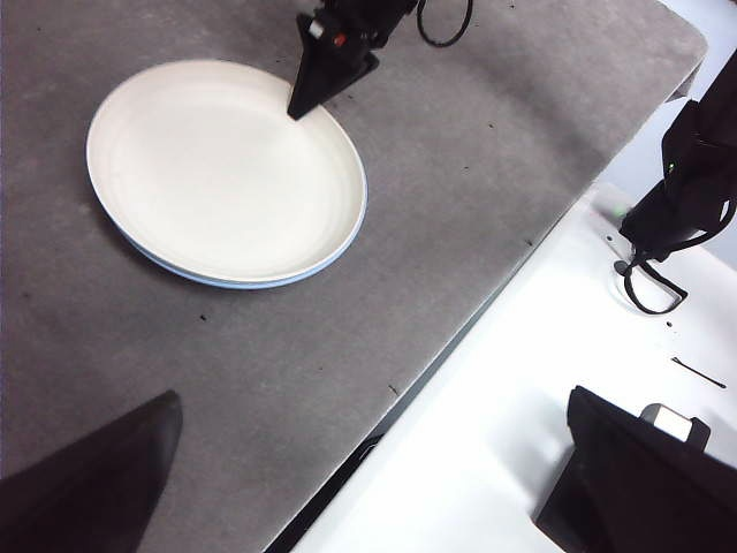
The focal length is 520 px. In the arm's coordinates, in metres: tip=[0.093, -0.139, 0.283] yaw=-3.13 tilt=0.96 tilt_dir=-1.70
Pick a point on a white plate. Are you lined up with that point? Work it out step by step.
White plate: at (236, 195)
Going straight down, the gripper lands at: (298, 548)
Offset right in the picture ≈ -0.077 m
Offset up in the picture ≈ 0.264 m
Picture right, in the arm's axes = (cos(yaw), sin(yaw)) = (cos(-3.13), sin(-3.13)) = (-1.000, -0.012)
Picture up, in the arm's axes = (-sin(yaw), cos(yaw)) = (0.012, -1.000)
Move = offset right · picture right + offset up · picture up = -0.077 · (-1.000, -0.012) + 0.264 · (0.012, -1.000) = (0.080, -0.263) m
Goal = tip + move = (0.093, -0.139) + (0.080, -0.263) = (0.173, -0.402) m
Distance to move = √(0.080² + (-0.263)²) = 0.275 m
Lined up (within 0.02 m)? 0.275 ≥ 0.02, so no
